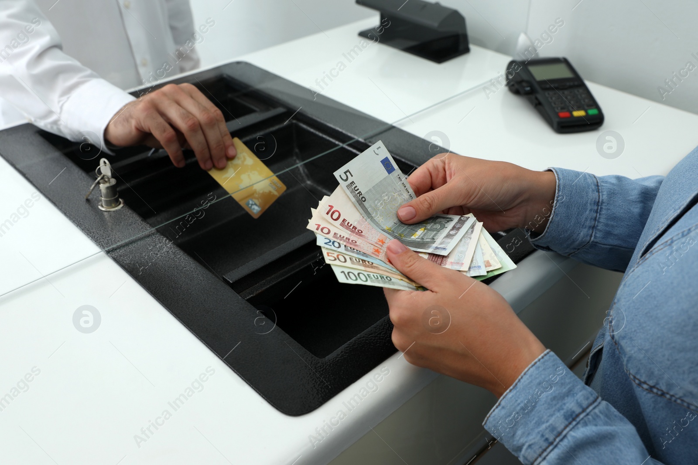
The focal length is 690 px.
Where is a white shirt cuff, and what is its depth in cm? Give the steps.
Pixel: (93, 111)
Edges: (73, 140), (111, 83)
Size in the image = √((111 − 73)² + (140 − 83)²) = 69 px
Physical size ≈ 8.1 cm
Depth = focal length × physical size / size in the image = 690 × 8.1 / 69 = 81.0 cm
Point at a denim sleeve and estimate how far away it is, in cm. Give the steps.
Pixel: (598, 217)
Edges: (531, 242), (658, 189)
Size in the image = √((658 − 531)² + (242 − 189)²) = 138 px
Physical size ≈ 14.6 cm
Depth = focal length × physical size / size in the image = 690 × 14.6 / 138 = 73.0 cm
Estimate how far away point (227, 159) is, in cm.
82.1
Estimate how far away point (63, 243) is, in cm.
71.1
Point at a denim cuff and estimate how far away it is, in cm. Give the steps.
Pixel: (570, 213)
Edges: (558, 252), (585, 172)
Size in the image = √((585 − 558)² + (252 − 172)²) = 84 px
Physical size ≈ 8.9 cm
Depth = focal length × physical size / size in the image = 690 × 8.9 / 84 = 73.1 cm
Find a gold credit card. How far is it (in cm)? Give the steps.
Pixel: (249, 181)
Edges: (230, 160), (269, 204)
Size in the image = √((269 − 230)² + (204 − 160)²) = 59 px
Physical size ≈ 7.1 cm
Depth = focal length × physical size / size in the image = 690 × 7.1 / 59 = 83.0 cm
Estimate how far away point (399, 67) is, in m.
1.08
